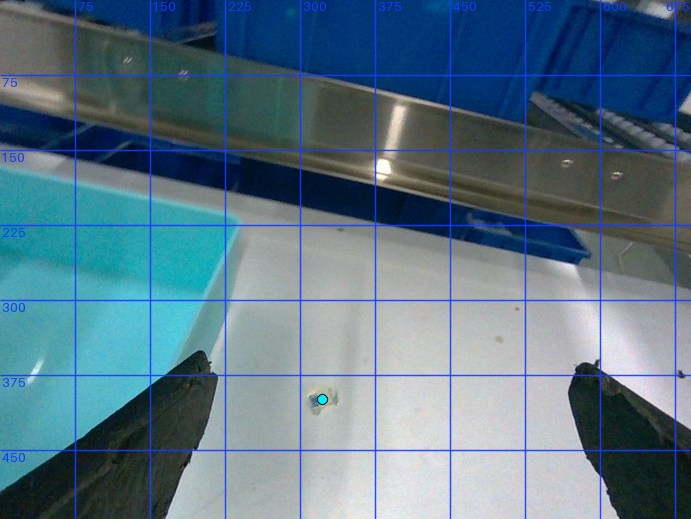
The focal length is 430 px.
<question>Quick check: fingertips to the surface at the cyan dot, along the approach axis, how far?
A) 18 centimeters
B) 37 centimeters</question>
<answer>A) 18 centimeters</answer>
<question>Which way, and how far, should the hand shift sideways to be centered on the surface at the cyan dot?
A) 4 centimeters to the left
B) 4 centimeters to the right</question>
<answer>A) 4 centimeters to the left</answer>
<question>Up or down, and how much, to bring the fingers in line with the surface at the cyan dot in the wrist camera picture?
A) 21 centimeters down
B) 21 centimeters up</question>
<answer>A) 21 centimeters down</answer>
